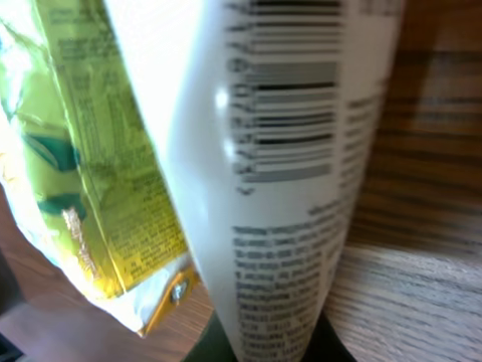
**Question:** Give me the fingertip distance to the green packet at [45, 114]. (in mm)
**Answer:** 78 millimetres.

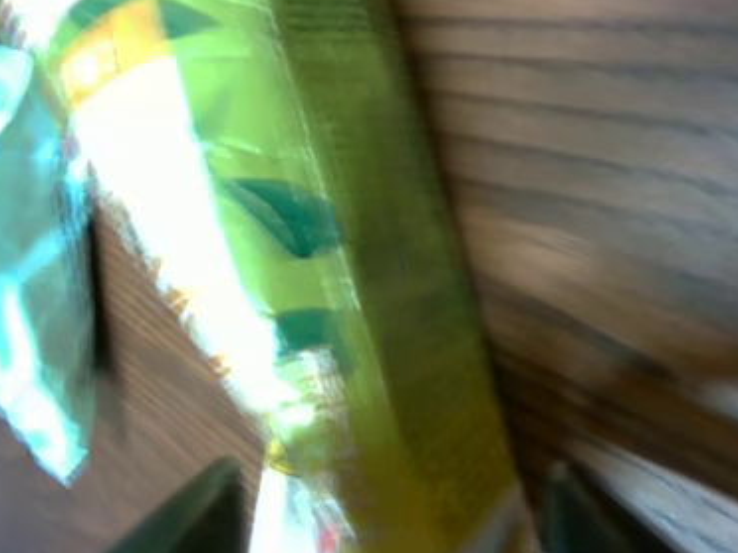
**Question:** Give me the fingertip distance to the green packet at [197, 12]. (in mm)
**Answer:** 72 millimetres.

